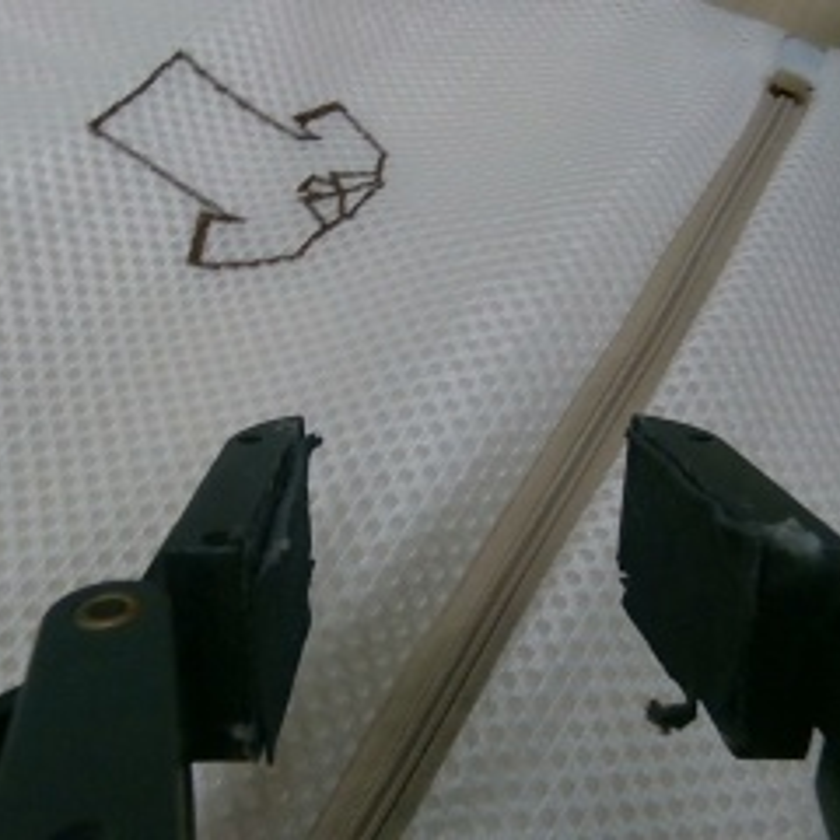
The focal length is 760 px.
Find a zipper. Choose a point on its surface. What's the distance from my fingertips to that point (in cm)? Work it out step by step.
Where the fingertips would meet: pixel (470, 470), depth ~ 11.4 cm
Zipper: pixel (404, 747), depth ~ 12.4 cm
Forward = object depth - fingertip depth = 12.4 - 11.4 = 1.0 cm
Right of the fingertips ~ -1.0 cm
Down from the fingertips ~ 4.6 cm
Distance = sqrt(forward**2 + right**2 + down**2) = sqrt(1.0**2 + (-1.0)**2 + 4.6**2) = 4.8 cm
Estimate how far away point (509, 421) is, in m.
0.150
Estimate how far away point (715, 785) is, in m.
0.111
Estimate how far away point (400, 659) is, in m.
0.130
